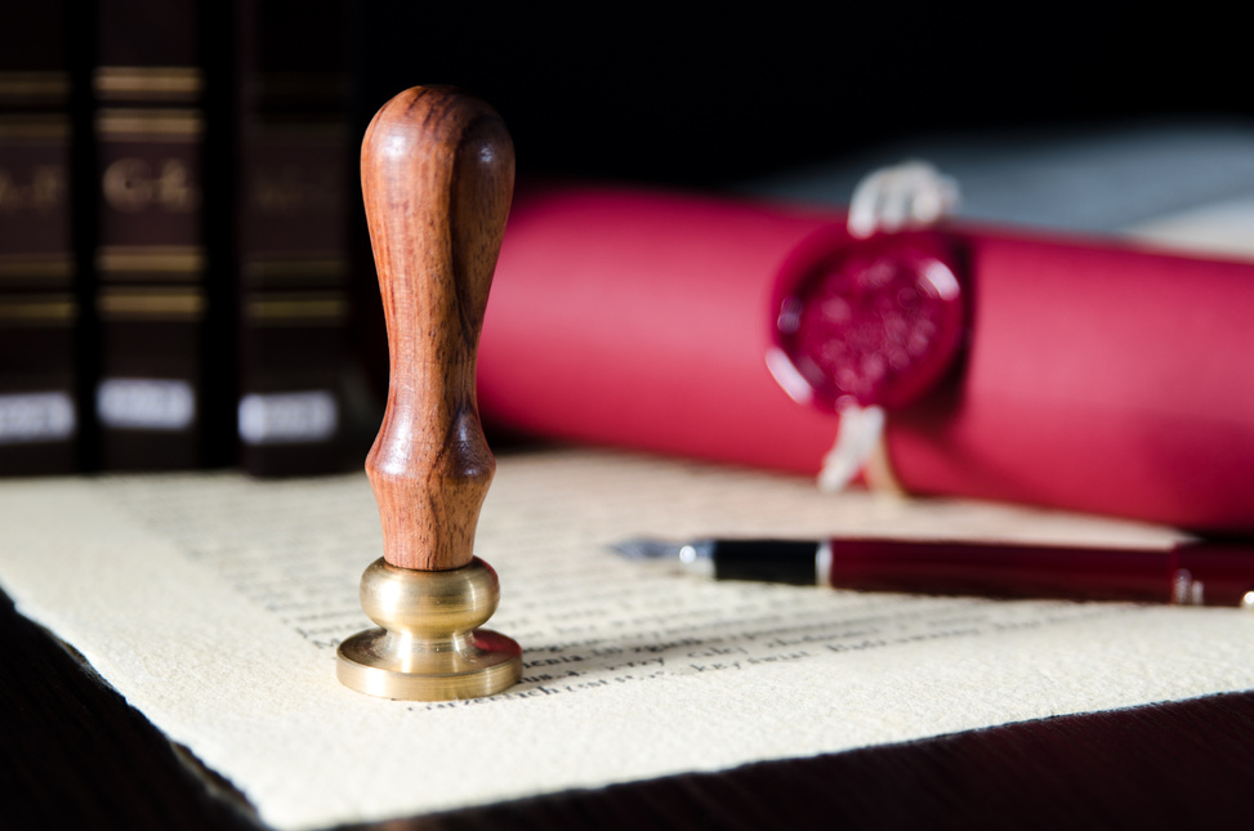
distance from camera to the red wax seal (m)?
0.407
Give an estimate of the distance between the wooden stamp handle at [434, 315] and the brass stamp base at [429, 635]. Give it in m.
0.043
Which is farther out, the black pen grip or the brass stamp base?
black pen grip
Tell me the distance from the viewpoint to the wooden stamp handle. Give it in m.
0.285
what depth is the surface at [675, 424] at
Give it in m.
0.429
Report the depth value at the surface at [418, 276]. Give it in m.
0.283
